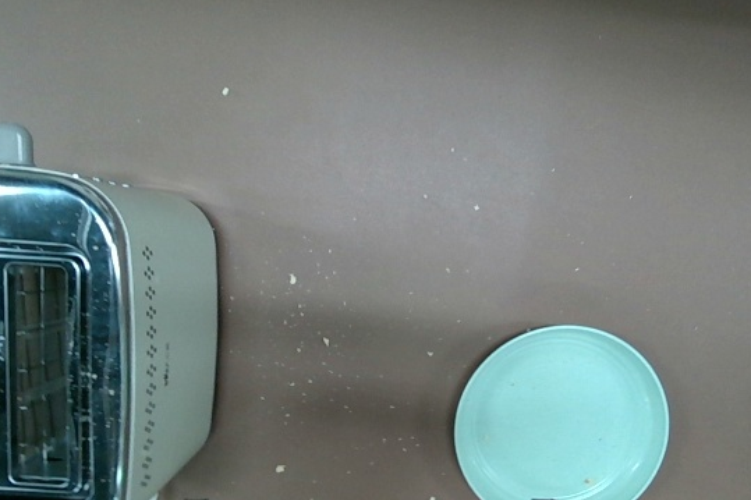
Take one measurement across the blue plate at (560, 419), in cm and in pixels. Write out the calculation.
Actual size ≈ 20.0 cm
Edges: (454, 427), (668, 427)
Size in the image = 668 − 454 = 214 px
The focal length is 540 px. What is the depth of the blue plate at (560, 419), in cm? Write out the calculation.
Distance = focal length × actual size ÷ size in the image = 540 × 20.0 ÷ 214 = 50.5 cm
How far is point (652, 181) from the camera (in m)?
0.492
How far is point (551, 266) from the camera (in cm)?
50.2
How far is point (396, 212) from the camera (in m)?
0.495
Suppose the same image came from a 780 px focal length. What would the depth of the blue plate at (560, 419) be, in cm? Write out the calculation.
Distance = focal length × actual size ÷ size in the image = 780 × 20.0 ÷ 214 = 72.9 cm
